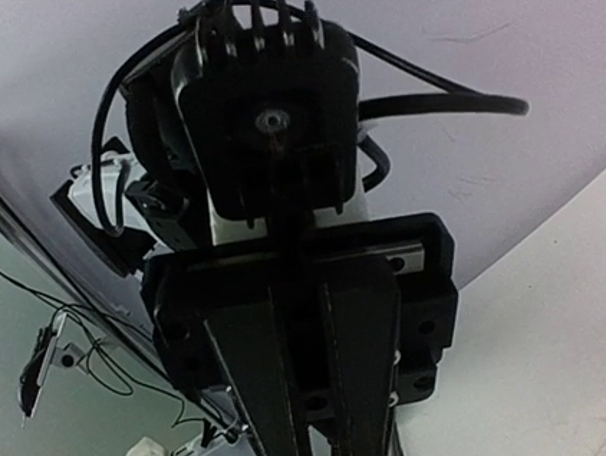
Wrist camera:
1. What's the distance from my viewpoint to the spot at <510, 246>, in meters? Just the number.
0.707
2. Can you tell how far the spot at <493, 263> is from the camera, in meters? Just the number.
0.688
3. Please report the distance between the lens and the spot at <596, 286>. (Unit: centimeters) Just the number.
49.4
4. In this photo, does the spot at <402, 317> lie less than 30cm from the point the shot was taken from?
yep
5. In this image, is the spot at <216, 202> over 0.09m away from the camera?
yep
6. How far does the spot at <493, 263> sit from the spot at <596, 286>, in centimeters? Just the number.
20.2
